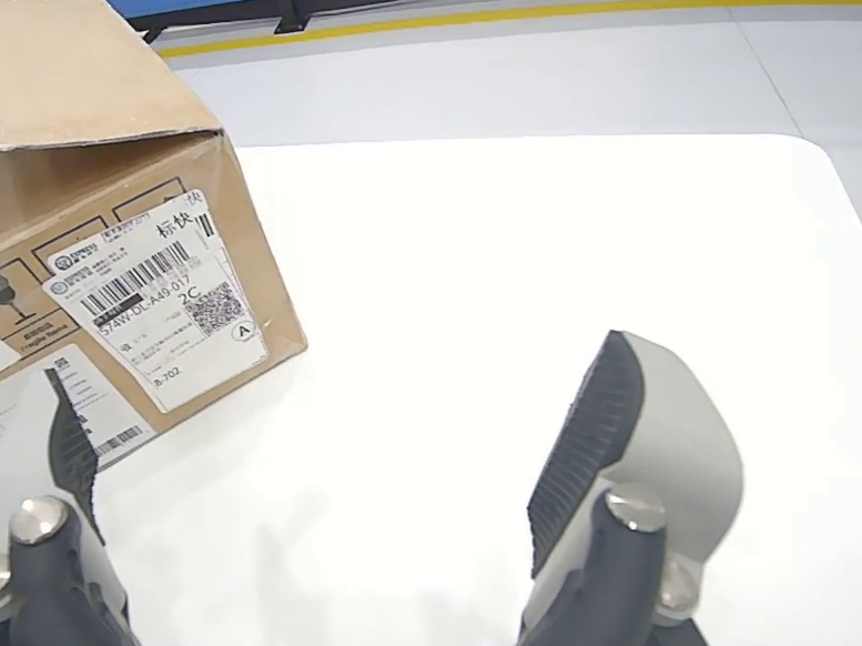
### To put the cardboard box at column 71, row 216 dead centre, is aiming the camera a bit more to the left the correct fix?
Yes.

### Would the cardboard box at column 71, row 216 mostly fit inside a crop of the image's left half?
Yes.

